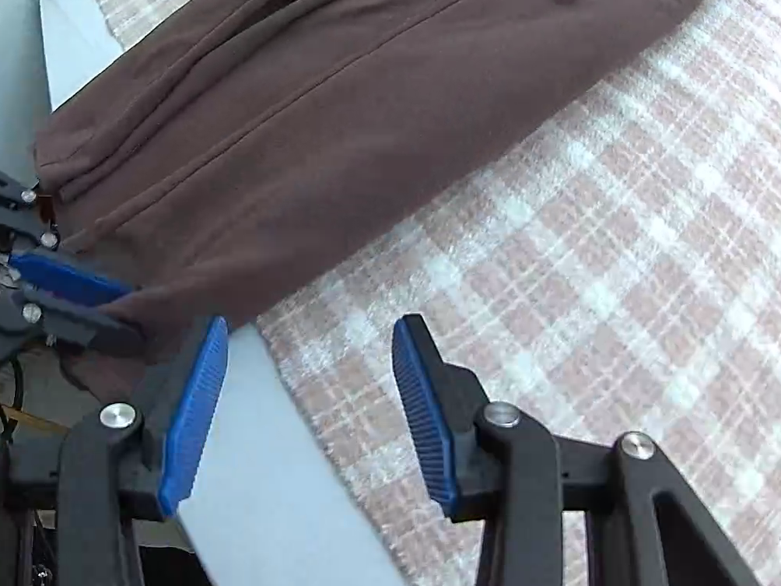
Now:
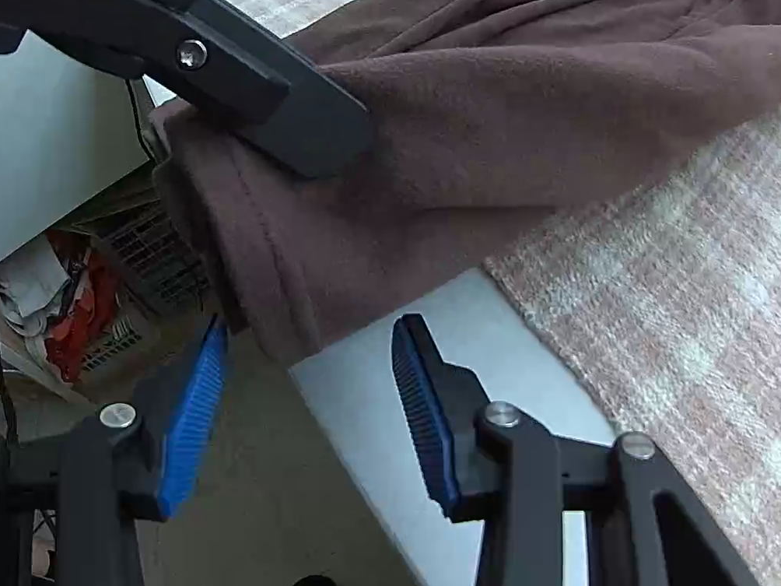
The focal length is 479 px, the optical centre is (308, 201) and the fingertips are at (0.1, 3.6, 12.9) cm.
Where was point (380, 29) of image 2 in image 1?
[181, 43]
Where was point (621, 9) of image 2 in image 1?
out of view
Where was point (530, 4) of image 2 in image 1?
out of view
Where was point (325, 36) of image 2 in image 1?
[141, 57]
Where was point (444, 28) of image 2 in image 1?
[235, 30]
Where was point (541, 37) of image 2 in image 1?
[322, 23]
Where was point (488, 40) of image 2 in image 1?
[273, 35]
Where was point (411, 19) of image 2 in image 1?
[208, 27]
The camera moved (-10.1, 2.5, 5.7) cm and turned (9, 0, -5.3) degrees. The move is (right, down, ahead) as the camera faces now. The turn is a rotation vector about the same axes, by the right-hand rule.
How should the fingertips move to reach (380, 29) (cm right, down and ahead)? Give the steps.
In image 1: (181, 43)
Lens distortion: small
Without the rotation = (181, 43) rotated by (-9, 0, 5.3) degrees = (197, 112)
Shift in x = 197 - 380 = -183 px
Pixels from centre = 197 - 308 = -111 px
Depth = (focal length * move right - pixels from centre * move ahead) / shift = (479 * (-10.1) - (-111) * 5.7) / (-183) = (-4837.9 - (-632.7)) / (-183) = -4205.2 / (-183) = 23.0 cm
Right of the camera ~ 3.7 cm
Down from the camera ~ -8.7 cm
Offset = (right, down, depth) - fingertips = (3.7, -8.7, 23.0) - (0.1, 3.6, 12.9) = (3.6, -12.3, 10.1) cm
If I closed now, would that point be between the fingertips? no
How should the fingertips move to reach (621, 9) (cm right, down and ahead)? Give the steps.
In image 1: out of view, so can't triangulate
Depth by eye ~ 20.1 cm
Right of the camera ~ 16.8 cm
Down from the camera ~ -10.3 cm
Offset = (right, down, depth) - fingertips = (16.8, -10.3, 20.1) - (0.1, 3.6, 12.9) = (16.7, -13.9, 7.2) cm
If I closed now, would that point be between the fingertips? no
